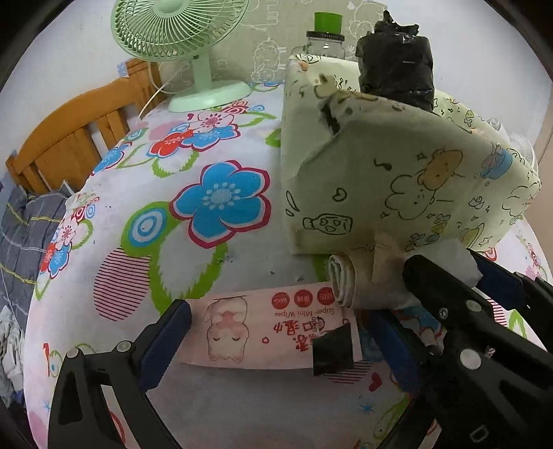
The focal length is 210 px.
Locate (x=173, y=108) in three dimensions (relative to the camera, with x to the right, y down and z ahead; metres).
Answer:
(-0.200, -0.253, 0.309)

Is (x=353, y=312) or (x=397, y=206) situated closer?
(x=397, y=206)

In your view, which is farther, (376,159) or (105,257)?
(105,257)

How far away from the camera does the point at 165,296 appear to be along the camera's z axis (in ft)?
0.381

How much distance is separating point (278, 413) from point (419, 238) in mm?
127

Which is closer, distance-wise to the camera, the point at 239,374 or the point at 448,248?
the point at 239,374

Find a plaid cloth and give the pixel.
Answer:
(24, 235)

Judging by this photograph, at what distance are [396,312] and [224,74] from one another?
56.8 cm

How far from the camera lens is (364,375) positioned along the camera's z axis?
9.0cm

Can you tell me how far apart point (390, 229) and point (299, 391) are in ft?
0.314

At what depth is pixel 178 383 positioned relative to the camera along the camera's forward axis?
8.7 cm

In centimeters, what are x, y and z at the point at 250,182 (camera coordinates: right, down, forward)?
(-2.4, -5.0, 17.5)

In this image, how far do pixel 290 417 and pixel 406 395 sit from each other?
6.7 cm

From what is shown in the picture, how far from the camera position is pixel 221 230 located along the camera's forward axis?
145mm

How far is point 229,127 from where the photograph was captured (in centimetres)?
24.5

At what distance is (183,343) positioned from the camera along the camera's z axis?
10.0 cm

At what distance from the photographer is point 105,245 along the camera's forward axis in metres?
0.137

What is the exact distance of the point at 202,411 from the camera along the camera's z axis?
0.079 metres
